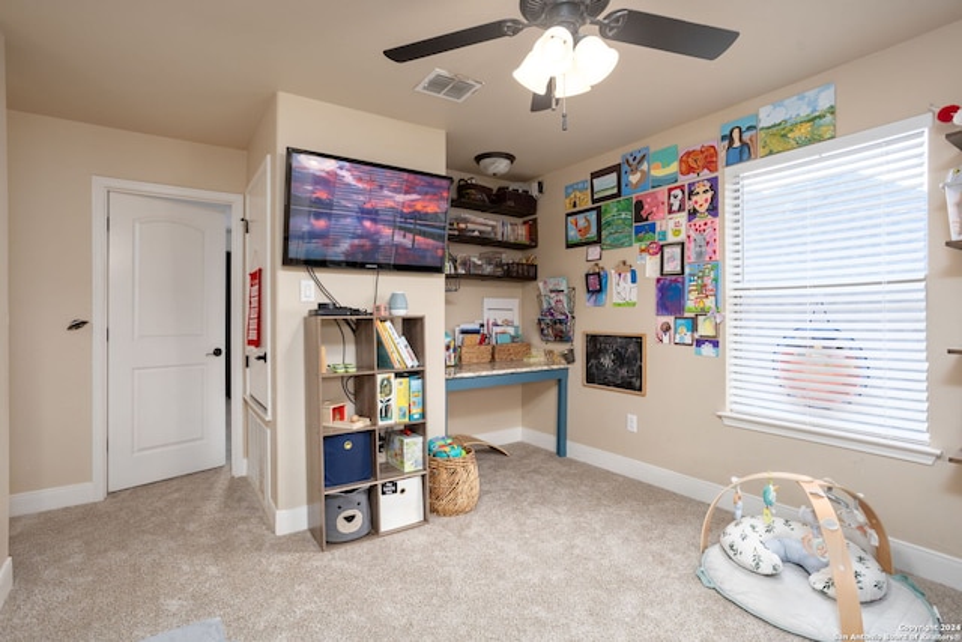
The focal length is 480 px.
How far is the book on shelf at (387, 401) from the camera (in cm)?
248.6
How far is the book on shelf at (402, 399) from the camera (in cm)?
255.5
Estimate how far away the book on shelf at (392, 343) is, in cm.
253.7
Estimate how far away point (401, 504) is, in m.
2.523
